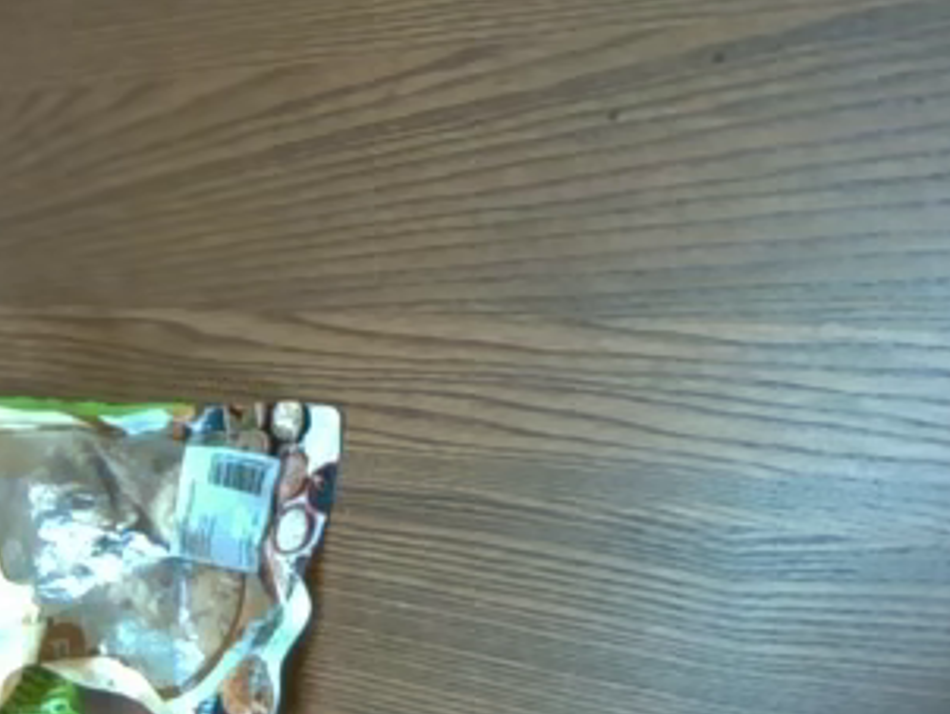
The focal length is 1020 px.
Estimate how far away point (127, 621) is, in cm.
43.1
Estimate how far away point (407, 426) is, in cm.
42.0
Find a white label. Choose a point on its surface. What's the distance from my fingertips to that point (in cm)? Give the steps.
Where the fingertips would meet: at (462, 708), depth ~ 9.5 cm
White label: at (228, 476), depth ~ 44.3 cm
Forward = object depth - fingertip depth = 44.3 - 9.5 = 34.8 cm
Right of the fingertips ~ -10.3 cm
Down from the fingertips ~ 2.7 cm
Straight-line distance = sqrt(forward**2 + right**2 + down**2) = sqrt(34.8**2 + (-10.3)**2 + 2.7**2) = 36.4 cm
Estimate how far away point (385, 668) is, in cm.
40.4
